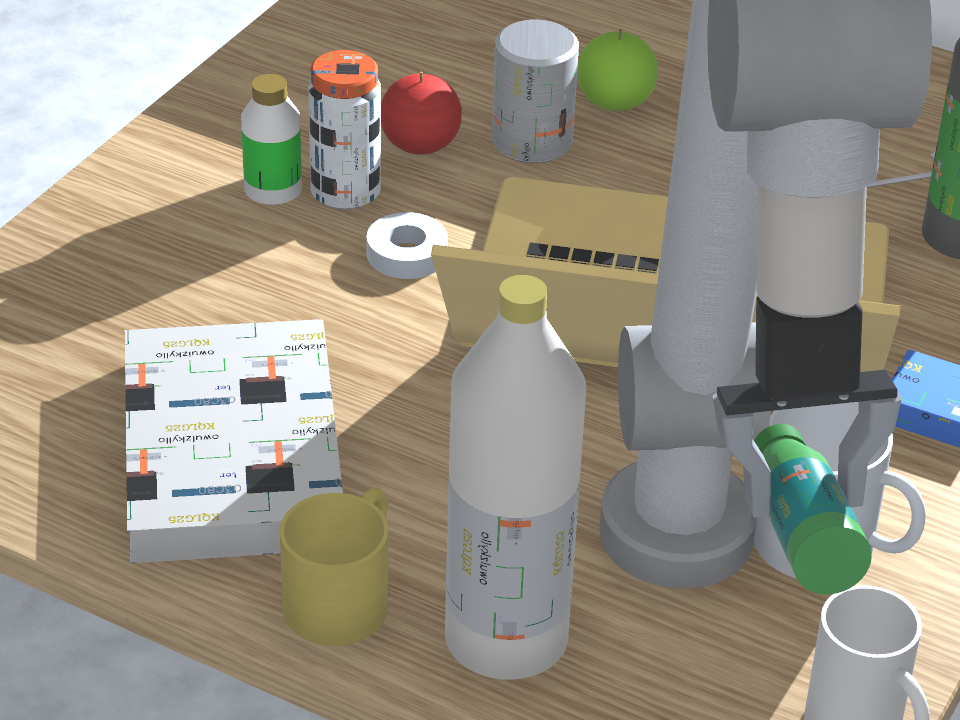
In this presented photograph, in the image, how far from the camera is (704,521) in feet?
5.654

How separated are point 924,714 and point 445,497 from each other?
0.425 metres

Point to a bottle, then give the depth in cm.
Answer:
(271, 143), 204.3 cm

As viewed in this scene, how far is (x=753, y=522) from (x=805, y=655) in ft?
0.364

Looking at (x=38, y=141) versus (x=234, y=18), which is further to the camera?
(x=234, y=18)

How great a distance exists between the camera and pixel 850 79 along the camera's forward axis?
115.5 centimetres

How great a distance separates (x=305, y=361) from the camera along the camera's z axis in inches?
73.58

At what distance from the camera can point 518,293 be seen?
1.492 m

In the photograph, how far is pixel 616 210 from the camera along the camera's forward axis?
2.071 meters

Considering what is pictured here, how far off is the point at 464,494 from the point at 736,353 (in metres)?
0.214

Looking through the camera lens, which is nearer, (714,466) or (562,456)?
(562,456)

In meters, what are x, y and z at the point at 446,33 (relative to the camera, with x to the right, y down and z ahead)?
(-0.032, -0.317, 2.309)

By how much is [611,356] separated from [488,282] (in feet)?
0.562

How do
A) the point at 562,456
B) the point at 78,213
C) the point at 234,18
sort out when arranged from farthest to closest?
1. the point at 234,18
2. the point at 78,213
3. the point at 562,456

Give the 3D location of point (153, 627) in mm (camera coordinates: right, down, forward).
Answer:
(-234, 192, 1707)

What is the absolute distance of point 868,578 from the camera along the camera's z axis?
5.731 feet

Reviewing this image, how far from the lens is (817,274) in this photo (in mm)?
1222

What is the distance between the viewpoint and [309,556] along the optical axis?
67.60 inches
